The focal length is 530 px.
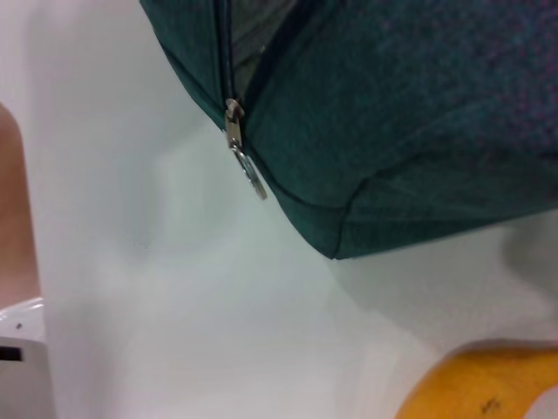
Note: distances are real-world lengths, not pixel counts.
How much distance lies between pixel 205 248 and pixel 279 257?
0.039 m

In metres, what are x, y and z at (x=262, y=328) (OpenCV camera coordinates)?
(-0.011, 0.057, 0.256)

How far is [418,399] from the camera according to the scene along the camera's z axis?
228 millimetres

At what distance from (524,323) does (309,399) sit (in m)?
0.103

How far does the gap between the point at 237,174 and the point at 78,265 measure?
97mm

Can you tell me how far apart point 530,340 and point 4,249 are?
0.268 m

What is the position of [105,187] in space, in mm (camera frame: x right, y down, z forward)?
(-99, -13, 292)

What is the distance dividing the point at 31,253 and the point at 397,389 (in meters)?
0.201

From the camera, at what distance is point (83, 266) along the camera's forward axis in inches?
11.04

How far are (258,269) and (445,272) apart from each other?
3.55 inches

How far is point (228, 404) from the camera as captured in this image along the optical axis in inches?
9.77

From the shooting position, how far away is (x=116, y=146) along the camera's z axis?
299 mm

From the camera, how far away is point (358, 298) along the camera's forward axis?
25.3cm

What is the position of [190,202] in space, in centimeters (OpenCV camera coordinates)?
(-5.0, -0.5, 28.2)

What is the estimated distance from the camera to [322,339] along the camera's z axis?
9.86 inches

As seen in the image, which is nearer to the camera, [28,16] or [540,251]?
[540,251]

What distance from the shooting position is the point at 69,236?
28.7 cm

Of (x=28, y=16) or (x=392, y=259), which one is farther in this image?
(x=28, y=16)

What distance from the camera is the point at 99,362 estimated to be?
0.866 feet

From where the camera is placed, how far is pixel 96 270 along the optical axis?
27.9 cm
